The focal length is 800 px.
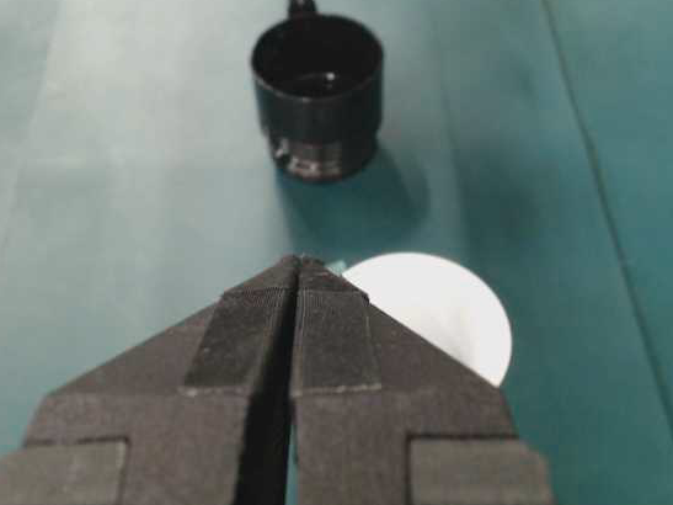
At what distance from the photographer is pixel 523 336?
1.265 ft

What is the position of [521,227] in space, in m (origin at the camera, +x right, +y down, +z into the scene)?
(0.098, -0.013, 0.425)

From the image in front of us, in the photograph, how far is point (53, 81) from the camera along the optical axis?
19.52 inches

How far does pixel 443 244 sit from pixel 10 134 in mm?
260

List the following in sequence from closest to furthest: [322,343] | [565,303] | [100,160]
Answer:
[322,343], [565,303], [100,160]

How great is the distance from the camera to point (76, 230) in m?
0.43

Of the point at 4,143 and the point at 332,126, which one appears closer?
the point at 332,126

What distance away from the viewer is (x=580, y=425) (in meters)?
0.36

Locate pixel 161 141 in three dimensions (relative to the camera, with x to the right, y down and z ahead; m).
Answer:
(-0.101, -0.064, 0.465)

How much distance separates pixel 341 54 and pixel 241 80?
78 millimetres

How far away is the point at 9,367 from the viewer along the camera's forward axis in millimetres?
378

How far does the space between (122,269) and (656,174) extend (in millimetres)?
295

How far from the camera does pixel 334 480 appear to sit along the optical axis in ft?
0.24

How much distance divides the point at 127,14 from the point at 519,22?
257 mm

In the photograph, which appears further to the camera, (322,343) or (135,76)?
(135,76)

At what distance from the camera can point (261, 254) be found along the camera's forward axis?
0.42 m

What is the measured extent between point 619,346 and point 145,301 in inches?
9.16

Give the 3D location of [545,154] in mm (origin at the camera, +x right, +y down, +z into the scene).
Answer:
(119, -55, 456)

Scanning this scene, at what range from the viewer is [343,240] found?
1.380 feet

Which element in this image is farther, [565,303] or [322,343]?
[565,303]

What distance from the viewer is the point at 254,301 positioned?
4.77 inches

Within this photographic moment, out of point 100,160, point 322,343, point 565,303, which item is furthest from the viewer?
point 100,160

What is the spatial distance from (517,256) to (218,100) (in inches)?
7.95
